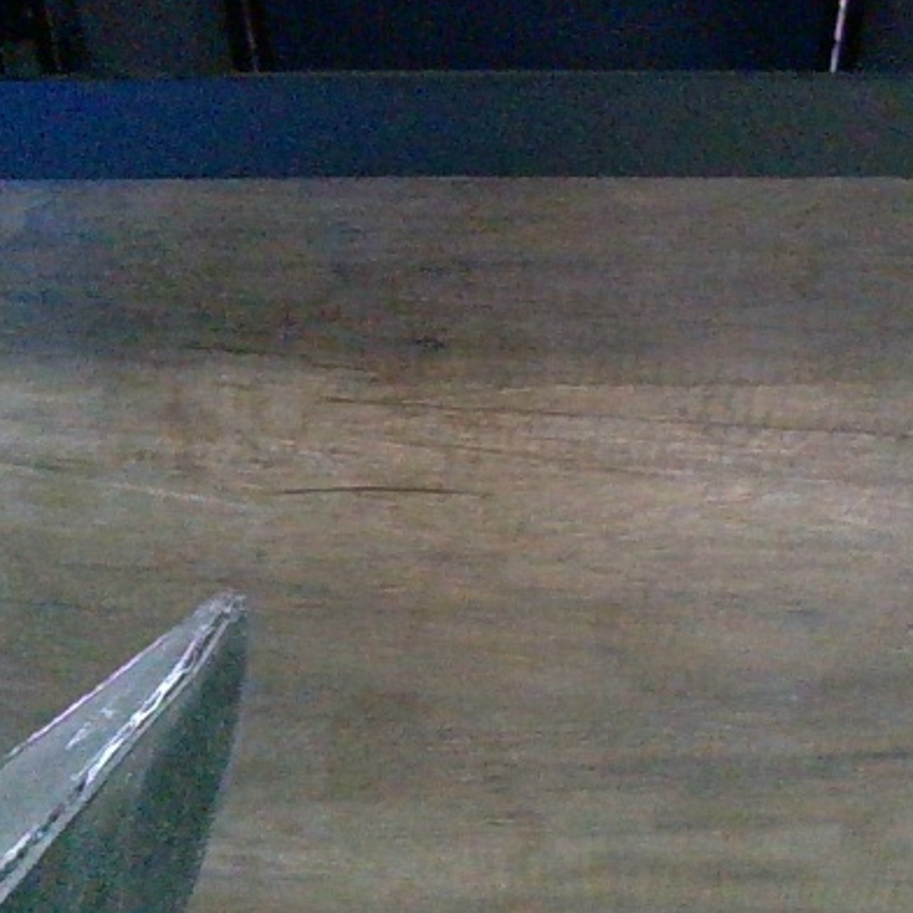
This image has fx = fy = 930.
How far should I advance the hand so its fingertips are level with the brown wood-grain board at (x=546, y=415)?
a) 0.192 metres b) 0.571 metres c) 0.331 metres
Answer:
a)
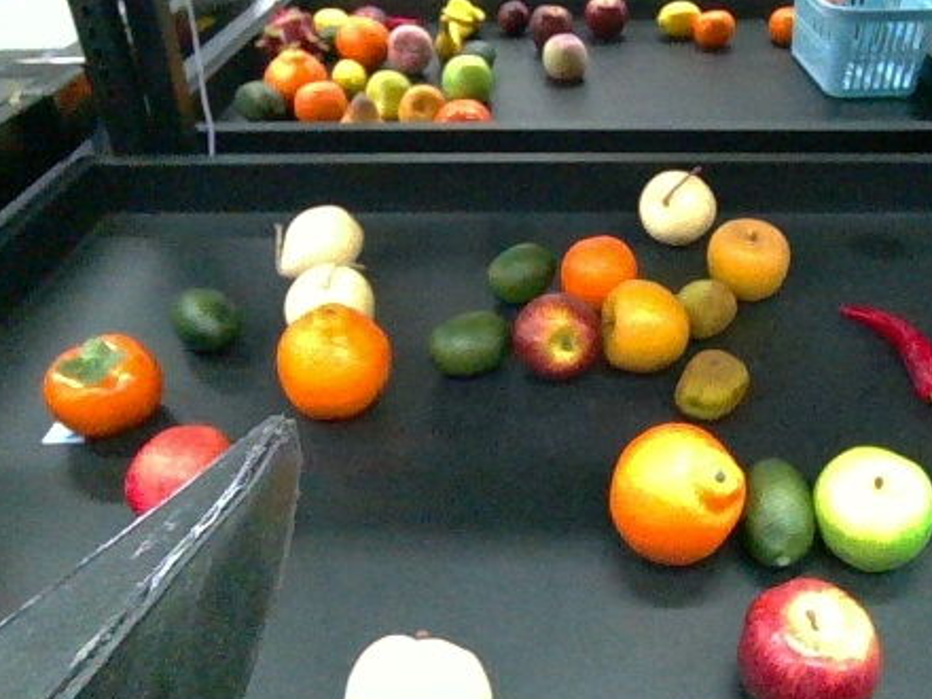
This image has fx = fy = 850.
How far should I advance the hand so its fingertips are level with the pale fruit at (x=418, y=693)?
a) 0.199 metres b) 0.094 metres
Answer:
a)
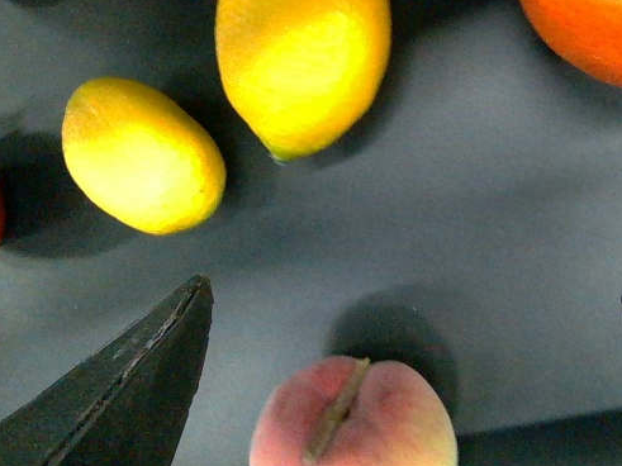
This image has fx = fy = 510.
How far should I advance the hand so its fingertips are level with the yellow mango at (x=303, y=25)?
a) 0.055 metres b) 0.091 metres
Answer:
b)
